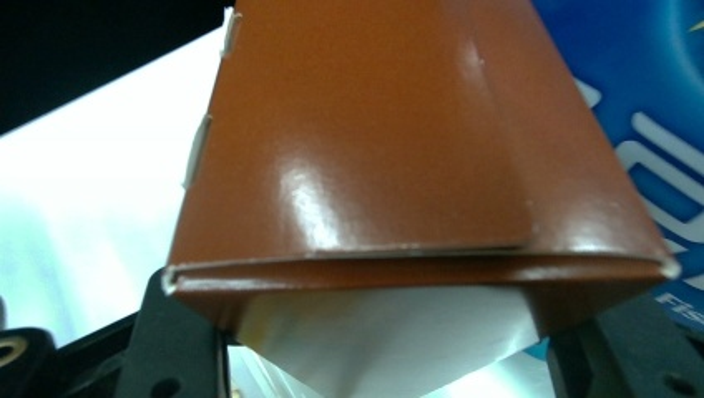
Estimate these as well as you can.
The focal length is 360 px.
The distance between the lens and point (377, 282) is 47mm.
In this image, the depth of point (97, 251) is roughly 279mm.
Point (548, 73) appears at a camera distance of 66mm.
In camera coordinates, point (178, 367) has a depth of 61mm.
Point (444, 60) lies at roughly 64mm from the camera.
From the lens, point (387, 204) is about 50mm away.
